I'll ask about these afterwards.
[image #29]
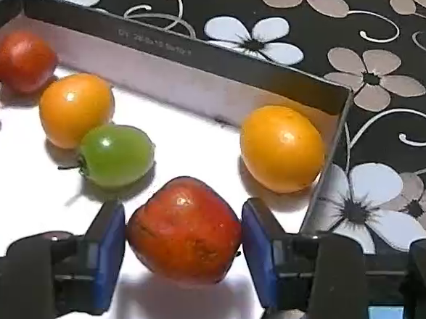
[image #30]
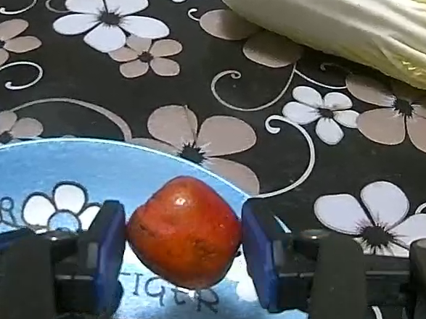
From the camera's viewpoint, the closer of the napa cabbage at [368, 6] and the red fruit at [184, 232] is the red fruit.
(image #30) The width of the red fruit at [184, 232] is 2.8 centimeters.
